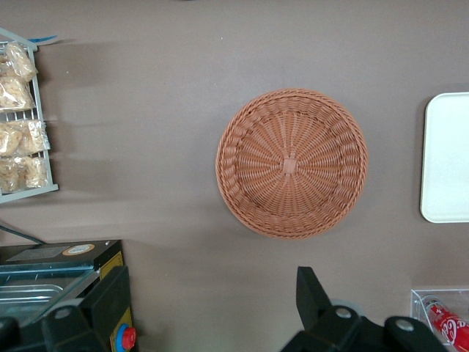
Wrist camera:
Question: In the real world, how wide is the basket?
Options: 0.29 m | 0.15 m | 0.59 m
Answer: 0.29 m

